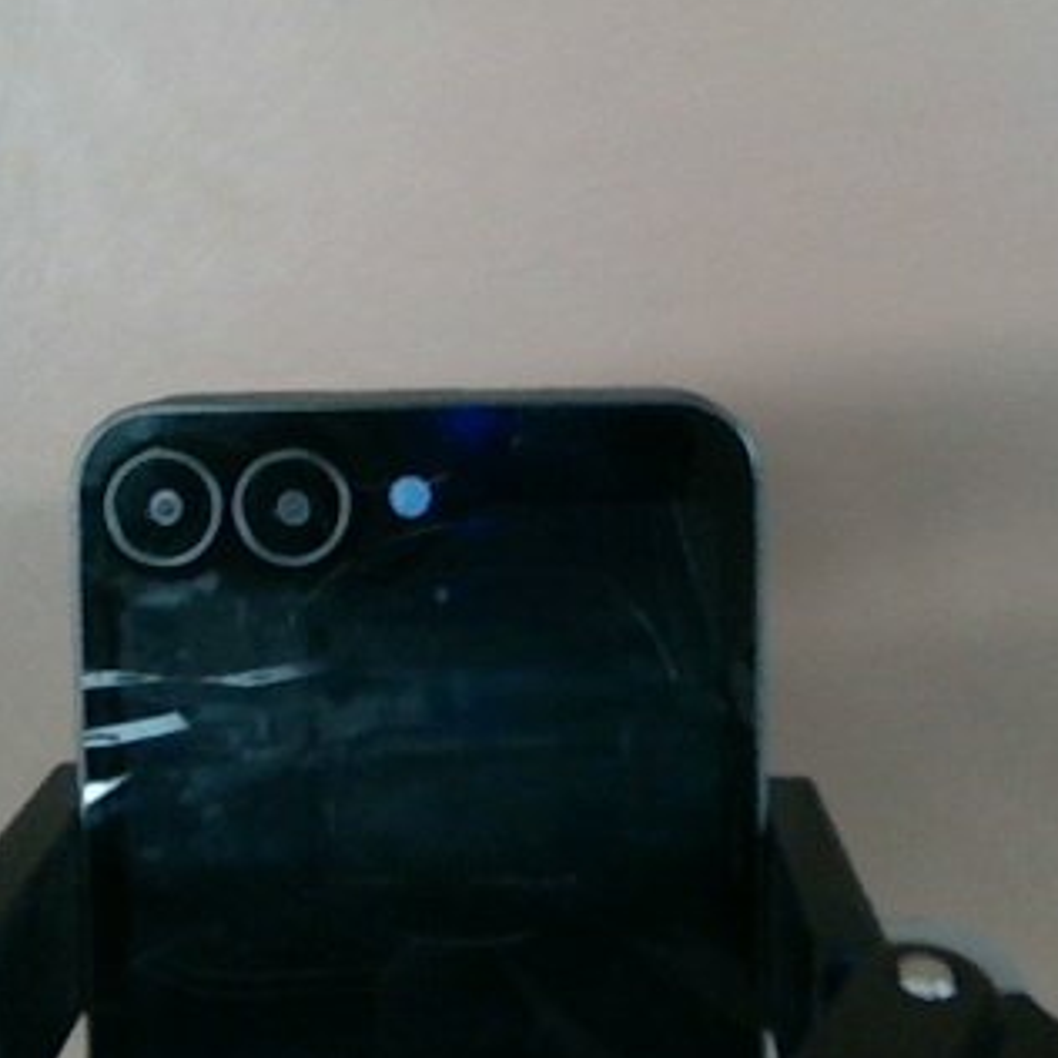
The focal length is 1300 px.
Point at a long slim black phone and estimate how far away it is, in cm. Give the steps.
Location: (423, 647)
Endpoints: (85, 771), (761, 771)
Span in the image = 761 - 85 = 676 px
Real span ≈ 7.5 cm
Distance = focal length · real span / span in the image = 1300 · 7.5 / 676 = 14.4 cm
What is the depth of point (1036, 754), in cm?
24.8
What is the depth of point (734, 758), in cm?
14.4
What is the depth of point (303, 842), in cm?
14.3
